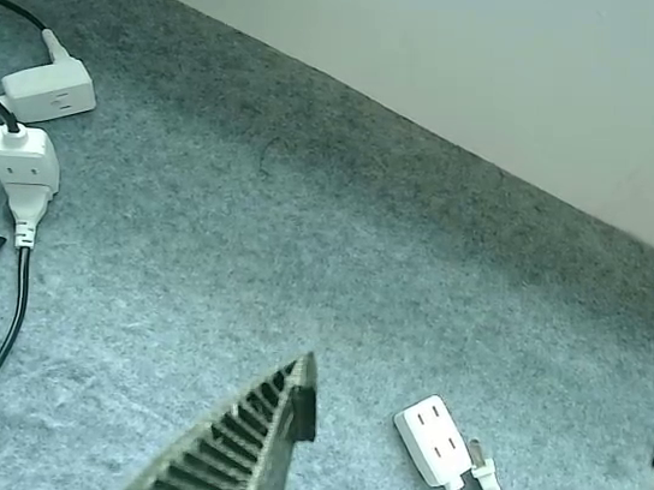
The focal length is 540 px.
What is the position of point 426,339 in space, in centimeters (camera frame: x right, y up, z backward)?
(7.1, -6.8, -38.4)

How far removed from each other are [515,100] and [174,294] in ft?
0.956

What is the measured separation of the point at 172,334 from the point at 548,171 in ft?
1.091

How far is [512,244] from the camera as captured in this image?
1.455 feet

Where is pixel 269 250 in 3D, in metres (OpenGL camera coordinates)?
(-0.040, -0.004, -0.379)

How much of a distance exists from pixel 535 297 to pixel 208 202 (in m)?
0.264

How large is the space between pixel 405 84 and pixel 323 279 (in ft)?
0.587

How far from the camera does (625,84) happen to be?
37.9 centimetres

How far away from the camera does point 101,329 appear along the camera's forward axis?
326 mm

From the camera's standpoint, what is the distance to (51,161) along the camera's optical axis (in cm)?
33.1

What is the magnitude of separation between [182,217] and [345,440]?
0.181 m

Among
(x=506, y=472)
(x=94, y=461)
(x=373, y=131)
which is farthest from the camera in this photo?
(x=373, y=131)

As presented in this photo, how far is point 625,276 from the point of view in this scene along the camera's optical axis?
1.537 ft

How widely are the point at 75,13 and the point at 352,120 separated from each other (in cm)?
21.9

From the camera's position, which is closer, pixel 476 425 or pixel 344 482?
pixel 344 482

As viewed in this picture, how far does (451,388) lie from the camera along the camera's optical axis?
37.4 cm

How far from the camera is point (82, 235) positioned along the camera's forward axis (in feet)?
1.135

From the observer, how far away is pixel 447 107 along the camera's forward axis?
1.461 ft

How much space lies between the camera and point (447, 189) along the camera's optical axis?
17.59 inches

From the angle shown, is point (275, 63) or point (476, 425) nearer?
point (476, 425)

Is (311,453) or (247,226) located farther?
(247,226)

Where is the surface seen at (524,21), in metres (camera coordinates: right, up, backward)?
(0.135, 0.153, -0.370)

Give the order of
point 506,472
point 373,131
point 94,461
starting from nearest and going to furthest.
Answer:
point 94,461 < point 506,472 < point 373,131
